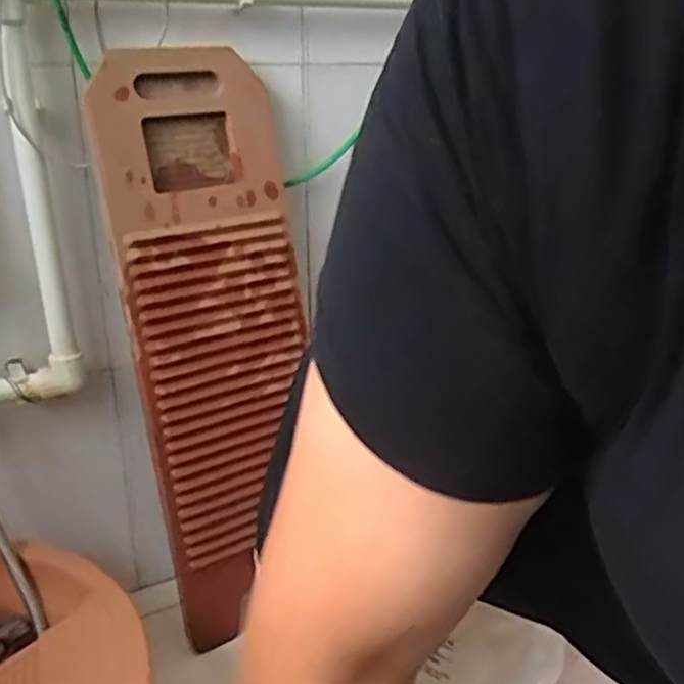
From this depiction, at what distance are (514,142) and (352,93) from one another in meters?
0.689

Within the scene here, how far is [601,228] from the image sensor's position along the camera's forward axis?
0.195 m

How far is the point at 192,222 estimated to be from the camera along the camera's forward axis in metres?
0.753

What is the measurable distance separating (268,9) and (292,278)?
28.6 cm

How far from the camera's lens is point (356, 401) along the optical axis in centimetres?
25.6

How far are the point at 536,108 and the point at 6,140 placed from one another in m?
0.645

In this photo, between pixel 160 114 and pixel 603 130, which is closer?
pixel 603 130

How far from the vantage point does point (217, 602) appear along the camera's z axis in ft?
2.757

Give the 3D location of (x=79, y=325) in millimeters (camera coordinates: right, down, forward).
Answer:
(-287, -18, 787)

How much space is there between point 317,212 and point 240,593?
0.455 meters

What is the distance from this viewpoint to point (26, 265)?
770mm

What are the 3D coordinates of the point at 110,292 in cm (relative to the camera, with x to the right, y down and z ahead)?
(-25.9, -5.5, 80.8)

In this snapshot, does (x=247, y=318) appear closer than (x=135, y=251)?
No

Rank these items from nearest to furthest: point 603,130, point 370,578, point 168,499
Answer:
point 603,130
point 370,578
point 168,499

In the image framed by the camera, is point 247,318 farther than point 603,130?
Yes

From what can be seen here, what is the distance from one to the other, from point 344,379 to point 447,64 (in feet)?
0.363

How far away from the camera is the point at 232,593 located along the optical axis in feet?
2.777

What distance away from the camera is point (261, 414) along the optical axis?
2.666 feet

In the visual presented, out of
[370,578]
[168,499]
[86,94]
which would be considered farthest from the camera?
[168,499]

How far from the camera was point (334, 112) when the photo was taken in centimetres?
83.6

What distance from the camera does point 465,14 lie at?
202mm

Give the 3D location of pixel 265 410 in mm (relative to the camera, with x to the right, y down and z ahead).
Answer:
(-87, 77, 815)
